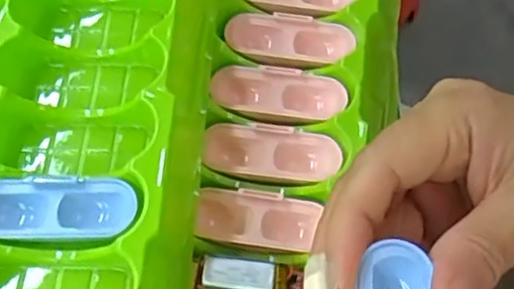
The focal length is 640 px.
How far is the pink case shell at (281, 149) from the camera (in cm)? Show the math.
Endpoints: (203, 147), (343, 162)
Actual span ~ 6.5 cm
Span in the image = sqrt((343 - 203)**2 + (162 - 147)**2) = 141 px
Distance from the camera = focal length * actual span / span in the image = 640 * 6.5 / 141 = 29.5 cm
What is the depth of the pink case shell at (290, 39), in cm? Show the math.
Endpoints: (224, 32), (355, 47)
Actual span ~ 6.7 cm
Span in the image = sqrt((355 - 224)**2 + (47 - 32)**2) = 132 px
Distance from the camera = focal length * actual span / span in the image = 640 * 6.7 / 132 = 32.5 cm
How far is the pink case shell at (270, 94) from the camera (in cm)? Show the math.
Endpoints: (210, 87), (348, 102)
Actual span ~ 6.8 cm
Span in the image = sqrt((348 - 210)**2 + (102 - 87)**2) = 139 px
Distance from the camera = focal length * actual span / span in the image = 640 * 6.8 / 139 = 31.3 cm
